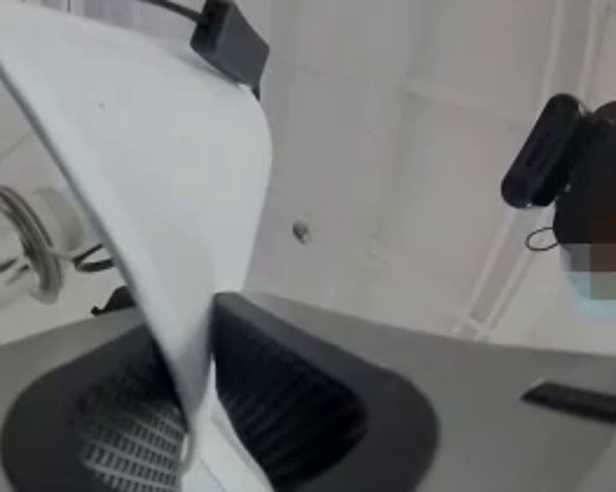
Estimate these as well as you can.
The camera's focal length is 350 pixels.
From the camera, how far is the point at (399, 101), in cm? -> ~248.2 centimetres
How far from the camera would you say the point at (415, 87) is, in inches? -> ~93.4 inches
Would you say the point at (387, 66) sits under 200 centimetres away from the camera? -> no
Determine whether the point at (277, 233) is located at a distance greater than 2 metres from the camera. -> yes
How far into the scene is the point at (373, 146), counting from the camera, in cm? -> ~274.7 centimetres
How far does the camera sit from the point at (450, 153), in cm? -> ~244.1 centimetres
